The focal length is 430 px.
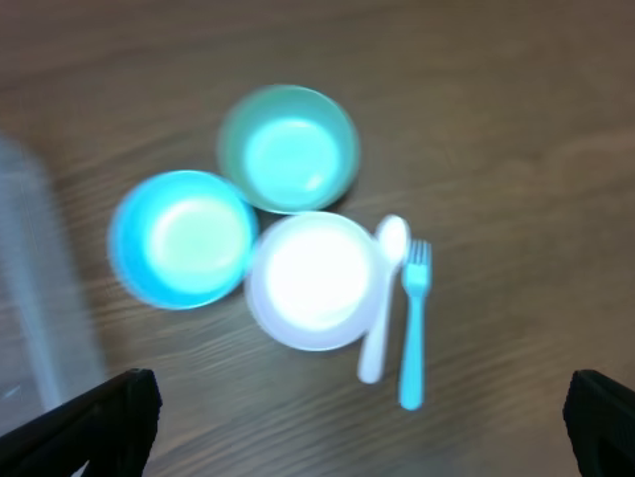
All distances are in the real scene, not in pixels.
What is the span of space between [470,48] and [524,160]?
0.138 m

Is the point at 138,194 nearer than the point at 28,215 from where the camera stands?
Yes

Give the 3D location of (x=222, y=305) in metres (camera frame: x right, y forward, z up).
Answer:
(-0.090, 0.424, -0.065)

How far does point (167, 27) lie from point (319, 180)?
0.766ft

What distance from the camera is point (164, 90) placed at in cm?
45.8

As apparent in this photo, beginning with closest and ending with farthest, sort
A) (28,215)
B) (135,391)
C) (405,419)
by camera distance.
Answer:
(135,391), (405,419), (28,215)

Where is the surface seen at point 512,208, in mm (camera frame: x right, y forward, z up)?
(202, 428, 31)

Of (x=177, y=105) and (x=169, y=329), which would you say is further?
(x=177, y=105)

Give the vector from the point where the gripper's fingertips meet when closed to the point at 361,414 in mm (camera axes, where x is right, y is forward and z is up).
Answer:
(35, 311, -132)

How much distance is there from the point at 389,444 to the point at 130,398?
1.204ft

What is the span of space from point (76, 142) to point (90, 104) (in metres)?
0.043

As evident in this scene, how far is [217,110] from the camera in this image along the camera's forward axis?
453 mm

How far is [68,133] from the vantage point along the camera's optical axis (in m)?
0.454

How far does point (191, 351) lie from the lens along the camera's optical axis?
0.419 m

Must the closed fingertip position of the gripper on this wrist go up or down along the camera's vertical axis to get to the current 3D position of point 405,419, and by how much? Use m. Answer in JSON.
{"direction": "down", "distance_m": 0.138}

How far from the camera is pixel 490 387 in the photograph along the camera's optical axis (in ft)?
1.325

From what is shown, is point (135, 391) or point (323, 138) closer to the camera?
point (135, 391)

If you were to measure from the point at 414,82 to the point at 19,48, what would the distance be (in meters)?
0.414

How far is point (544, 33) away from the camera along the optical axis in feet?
1.492

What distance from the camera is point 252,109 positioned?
16.76 inches

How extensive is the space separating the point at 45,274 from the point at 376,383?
334 millimetres

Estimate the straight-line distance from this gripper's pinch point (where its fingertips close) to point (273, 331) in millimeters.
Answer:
327

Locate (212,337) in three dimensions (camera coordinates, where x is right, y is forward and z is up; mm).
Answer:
(-99, 420, -94)

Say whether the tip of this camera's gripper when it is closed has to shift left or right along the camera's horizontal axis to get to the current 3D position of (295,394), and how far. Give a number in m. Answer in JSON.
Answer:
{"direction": "left", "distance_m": 0.028}

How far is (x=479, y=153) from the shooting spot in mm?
438

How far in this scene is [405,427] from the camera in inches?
15.83

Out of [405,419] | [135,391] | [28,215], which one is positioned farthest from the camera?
[28,215]
